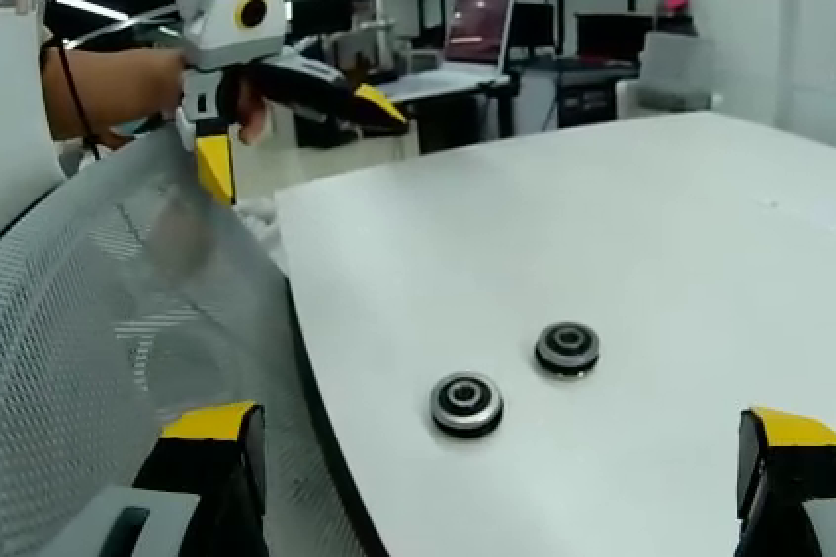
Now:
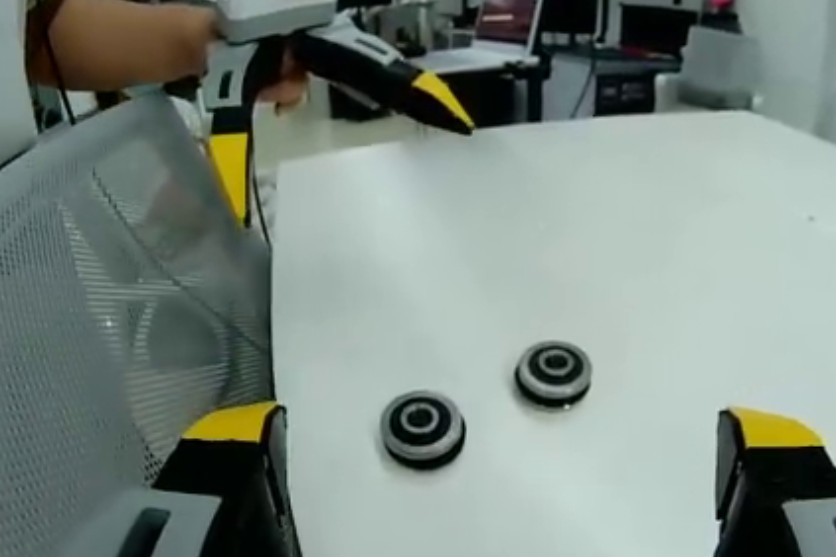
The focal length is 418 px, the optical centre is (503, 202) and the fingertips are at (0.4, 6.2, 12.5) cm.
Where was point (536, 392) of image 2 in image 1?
[556, 363]
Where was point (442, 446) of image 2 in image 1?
[485, 416]
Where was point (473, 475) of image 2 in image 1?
[513, 443]
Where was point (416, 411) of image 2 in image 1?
[460, 388]
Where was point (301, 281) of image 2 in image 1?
[322, 293]
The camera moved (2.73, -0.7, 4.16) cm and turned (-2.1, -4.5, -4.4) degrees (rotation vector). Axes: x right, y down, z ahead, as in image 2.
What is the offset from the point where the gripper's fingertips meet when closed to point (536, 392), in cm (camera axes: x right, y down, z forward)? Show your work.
Same point in image 1: (556, 363)
Lens distortion: small
Without the rotation = (556, 363) rotated by (2.1, 4.5, 4.4) degrees = (577, 352)
Shift in x = 577 - 536 = 41 px
Pixels from centre = 577 - 503 = 74 px
Depth = (focal length × move right - pixels from centre × move ahead) / shift = (418 × 2.73 - 74 × 4.16) / 41 = (1141.14 - 307.84) / 41 = 833.3 / 41 = 20.3 cm
Right of the camera ≈ 1.7 cm
Down from the camera ≈ 9.9 cm
Offset = (right, down, depth) - fingertips = (1.7, 9.9, 20.3) - (0.4, 6.2, 12.5) = (1.3, 3.7, 7.8) cm
If I closed now, would that point be between the fingertips? no
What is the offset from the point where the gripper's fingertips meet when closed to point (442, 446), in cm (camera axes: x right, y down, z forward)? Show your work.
Same point in image 1: (485, 416)
Lens distortion: too large to triangulate
Depth by eye ≈ 17.2 cm
Right of the camera ≈ -2.9 cm
Down from the camera ≈ 11.5 cm
Offset = (right, down, depth) - fingertips = (-2.9, 11.5, 17.2) - (0.4, 6.2, 12.5) = (-3.3, 5.3, 4.7) cm
If I closed now, would that point be between the fingertips? no
